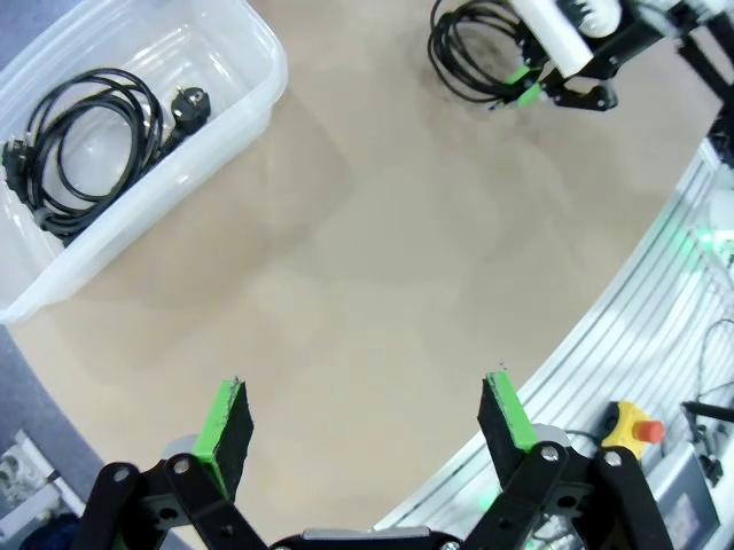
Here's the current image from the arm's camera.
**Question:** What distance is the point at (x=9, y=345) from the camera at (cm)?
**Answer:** 111.0 cm

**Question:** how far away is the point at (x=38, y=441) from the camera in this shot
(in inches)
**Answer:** 43.5 in

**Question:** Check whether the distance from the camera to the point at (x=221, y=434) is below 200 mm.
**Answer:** Yep

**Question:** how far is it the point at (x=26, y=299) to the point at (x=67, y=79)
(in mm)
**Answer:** 231 mm

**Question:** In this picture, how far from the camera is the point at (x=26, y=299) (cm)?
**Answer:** 24.3 cm

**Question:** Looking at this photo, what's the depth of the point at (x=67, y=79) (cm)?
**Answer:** 30.5 cm

